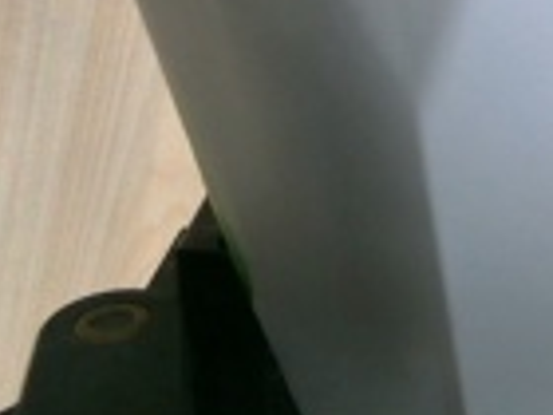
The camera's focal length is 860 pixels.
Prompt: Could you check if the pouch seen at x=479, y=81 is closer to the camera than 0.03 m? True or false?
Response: False

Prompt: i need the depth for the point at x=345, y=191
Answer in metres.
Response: Around 0.056 m

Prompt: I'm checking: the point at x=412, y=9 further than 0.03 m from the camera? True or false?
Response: True

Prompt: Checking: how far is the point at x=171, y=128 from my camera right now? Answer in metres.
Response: Around 0.268 m

